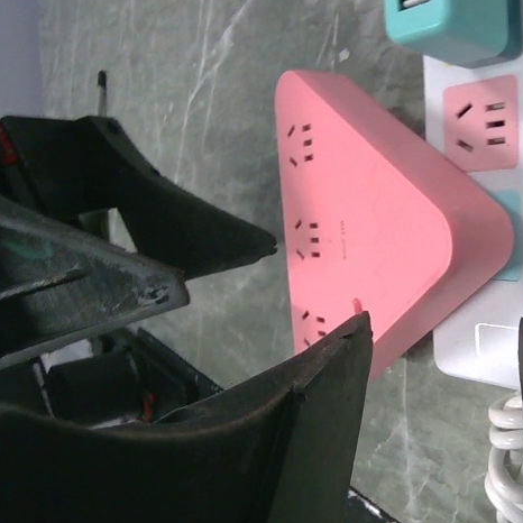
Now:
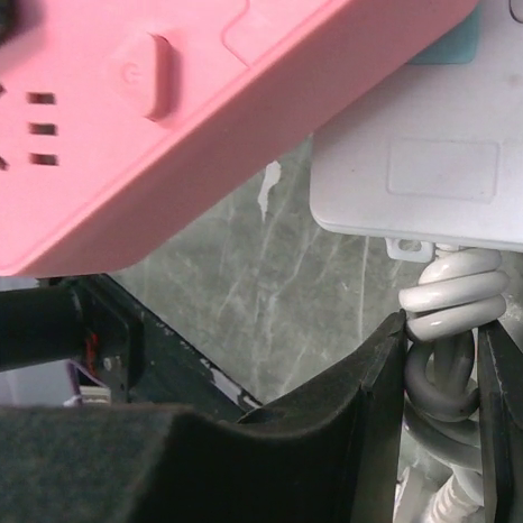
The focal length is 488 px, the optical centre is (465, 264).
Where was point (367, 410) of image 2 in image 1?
on the gripper
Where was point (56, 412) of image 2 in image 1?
on the gripper
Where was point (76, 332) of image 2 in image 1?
[135, 393]
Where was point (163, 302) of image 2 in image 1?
[217, 368]
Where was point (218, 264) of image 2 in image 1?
[271, 341]
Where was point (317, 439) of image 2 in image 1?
on the gripper
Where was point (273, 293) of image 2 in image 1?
hidden
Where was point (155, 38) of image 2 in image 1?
moved
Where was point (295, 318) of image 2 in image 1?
hidden
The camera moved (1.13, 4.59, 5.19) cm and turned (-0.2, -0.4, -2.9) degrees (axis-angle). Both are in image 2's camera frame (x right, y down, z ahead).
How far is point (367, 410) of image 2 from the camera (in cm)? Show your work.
Match in image 1: it moves with the camera, so can't triangulate
Depth ~ 8.3 cm
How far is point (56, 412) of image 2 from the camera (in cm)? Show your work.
Match in image 1: it moves with the camera, so can't triangulate
Depth ~ 3.4 cm
